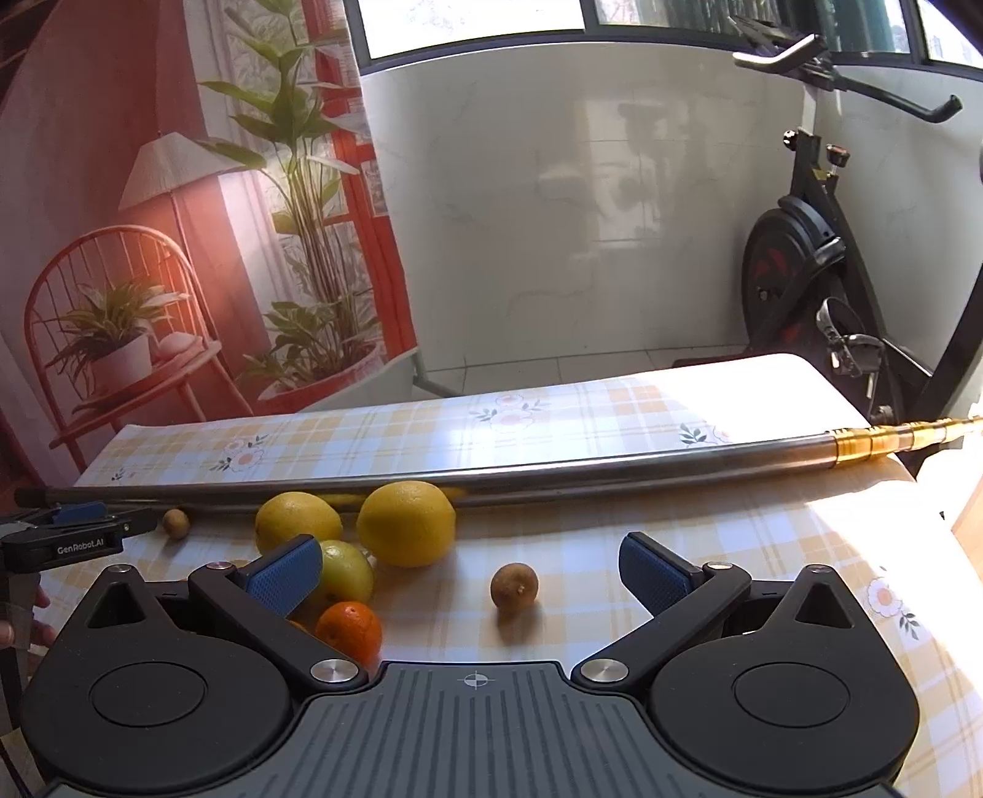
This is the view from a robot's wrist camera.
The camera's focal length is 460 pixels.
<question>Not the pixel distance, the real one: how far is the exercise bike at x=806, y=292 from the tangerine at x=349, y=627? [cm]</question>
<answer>about 107.7 centimetres</answer>
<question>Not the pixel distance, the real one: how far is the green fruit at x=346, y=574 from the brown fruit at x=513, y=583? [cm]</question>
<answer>about 9.6 centimetres</answer>
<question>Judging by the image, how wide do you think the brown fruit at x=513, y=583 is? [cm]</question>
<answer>about 2.6 centimetres</answer>
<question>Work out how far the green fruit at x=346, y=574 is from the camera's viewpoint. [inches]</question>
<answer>about 9.8 inches</answer>
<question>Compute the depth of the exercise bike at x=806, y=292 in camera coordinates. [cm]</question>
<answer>about 79.1 centimetres</answer>
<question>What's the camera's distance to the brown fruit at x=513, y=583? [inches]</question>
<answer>about 9.5 inches</answer>
